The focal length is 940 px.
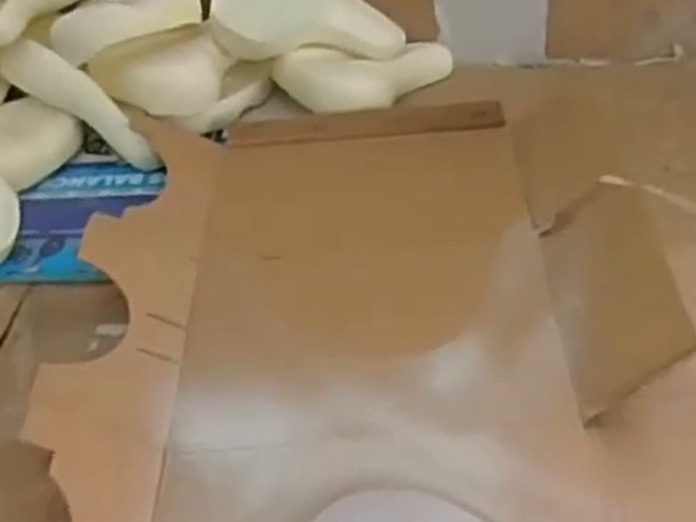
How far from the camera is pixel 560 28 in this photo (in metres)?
1.284

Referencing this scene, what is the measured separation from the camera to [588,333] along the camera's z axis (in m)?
0.847

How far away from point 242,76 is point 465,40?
1.042 ft

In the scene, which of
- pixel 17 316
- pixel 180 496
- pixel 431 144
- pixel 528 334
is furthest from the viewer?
pixel 431 144

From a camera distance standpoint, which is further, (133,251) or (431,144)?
(431,144)

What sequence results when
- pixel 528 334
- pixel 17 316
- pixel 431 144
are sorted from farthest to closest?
pixel 431 144 → pixel 17 316 → pixel 528 334

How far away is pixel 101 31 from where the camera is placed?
1162mm

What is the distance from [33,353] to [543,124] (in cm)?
63.6

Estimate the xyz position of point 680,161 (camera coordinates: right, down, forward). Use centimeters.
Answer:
(38.3, -11.5, 108.5)

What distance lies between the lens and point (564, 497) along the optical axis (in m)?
0.751

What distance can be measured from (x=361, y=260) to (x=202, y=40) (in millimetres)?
425

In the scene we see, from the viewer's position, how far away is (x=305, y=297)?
93.8 cm

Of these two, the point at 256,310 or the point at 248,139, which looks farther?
the point at 248,139

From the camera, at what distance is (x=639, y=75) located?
123.3 centimetres

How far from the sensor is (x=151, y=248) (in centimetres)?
96.7

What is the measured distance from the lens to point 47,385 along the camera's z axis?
2.643 ft

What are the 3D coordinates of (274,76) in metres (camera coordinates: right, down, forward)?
(-0.097, -0.244, 1.237)

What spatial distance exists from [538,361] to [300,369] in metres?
0.216

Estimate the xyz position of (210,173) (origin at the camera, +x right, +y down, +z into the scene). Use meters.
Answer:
(-0.160, -0.102, 1.096)

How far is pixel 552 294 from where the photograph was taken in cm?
90.5

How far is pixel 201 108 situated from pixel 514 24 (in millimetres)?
443

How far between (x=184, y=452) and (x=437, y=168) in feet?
1.465

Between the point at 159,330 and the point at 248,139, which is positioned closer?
the point at 159,330
